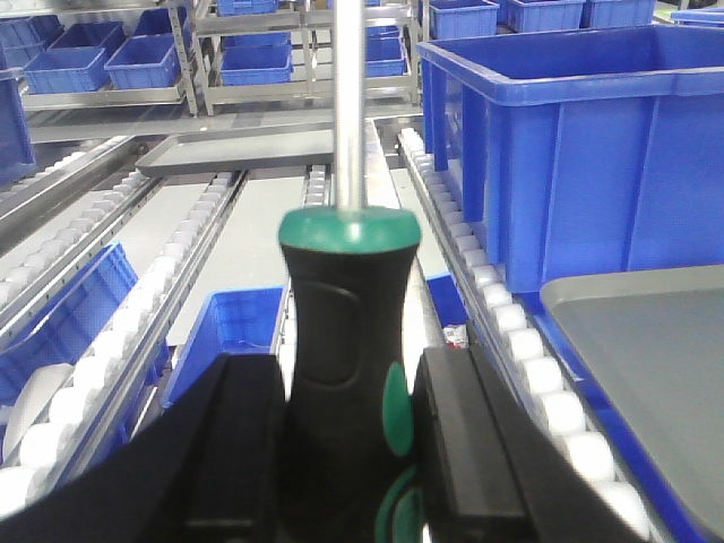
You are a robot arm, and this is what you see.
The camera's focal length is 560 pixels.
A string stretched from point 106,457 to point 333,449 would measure 3.5 cm.
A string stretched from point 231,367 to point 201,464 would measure 2.8 cm.
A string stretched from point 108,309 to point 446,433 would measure 118.5 cm.
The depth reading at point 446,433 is 8.7 cm.
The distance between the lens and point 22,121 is 95.7 cm.
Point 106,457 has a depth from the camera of 7.8 cm.
